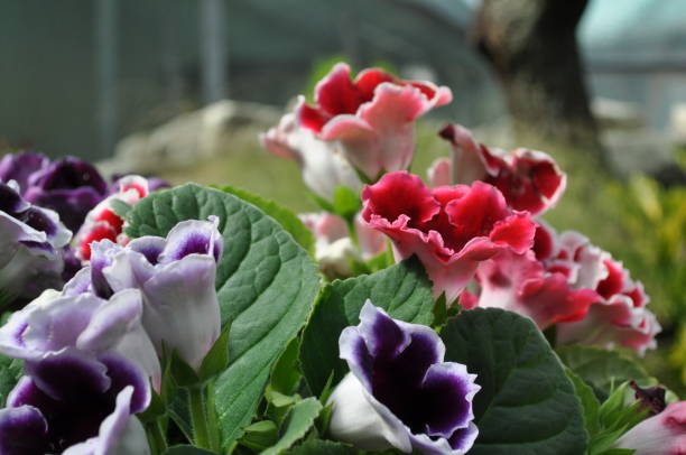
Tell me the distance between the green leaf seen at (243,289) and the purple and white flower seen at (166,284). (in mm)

89 mm

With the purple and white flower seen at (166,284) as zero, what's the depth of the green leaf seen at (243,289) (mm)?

85 mm

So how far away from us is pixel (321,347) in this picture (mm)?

570 mm

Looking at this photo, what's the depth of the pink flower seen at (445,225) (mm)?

597 mm

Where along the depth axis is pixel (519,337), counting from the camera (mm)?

556 mm

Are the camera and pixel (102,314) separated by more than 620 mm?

no

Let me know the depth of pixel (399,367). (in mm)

527 mm

